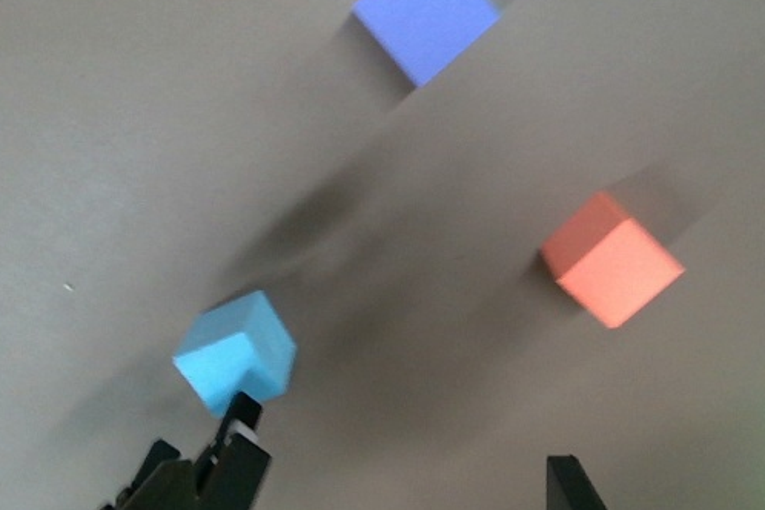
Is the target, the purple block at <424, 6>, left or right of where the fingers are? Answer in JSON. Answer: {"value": "right"}
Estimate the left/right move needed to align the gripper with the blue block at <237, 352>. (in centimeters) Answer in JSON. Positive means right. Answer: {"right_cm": -10}
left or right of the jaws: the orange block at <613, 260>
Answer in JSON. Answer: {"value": "right"}
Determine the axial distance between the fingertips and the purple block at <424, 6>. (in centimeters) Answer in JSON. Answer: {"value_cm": 18}
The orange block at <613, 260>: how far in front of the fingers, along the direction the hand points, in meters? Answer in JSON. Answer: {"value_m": 0.24}
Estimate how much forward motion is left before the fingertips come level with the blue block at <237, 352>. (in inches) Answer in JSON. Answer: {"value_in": 9}
